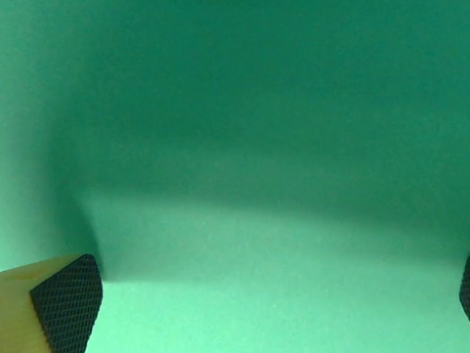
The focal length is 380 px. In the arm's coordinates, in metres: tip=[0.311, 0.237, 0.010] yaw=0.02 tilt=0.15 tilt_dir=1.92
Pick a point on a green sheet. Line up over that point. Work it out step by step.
Green sheet: at (293, 100)
Where the gripper would land: (282, 269)
Gap right in the image ~ 0.002 m
Gap up in the image ~ 0.043 m
Image right, in the arm's axes = (cos(yaw), sin(yaw)) = (cos(0.02), sin(0.02)) = (1.000, 0.020)
Image up, in the arm's axes = (-sin(yaw), cos(yaw)) = (-0.020, 1.000)
Move = gap right * image right + gap up * image up = 0.002 * (1.000, 0.020) + 0.043 * (-0.020, 1.000) = (0.001, 0.043) m
Target = tip + move = (0.311, 0.237) + (0.001, 0.043) = (0.312, 0.280) m
Length of the move = sqrt(0.001**2 + 0.043**2) = 0.043 m
Lined up already (within 0.02 m)? 0.043 >= 0.02, so no
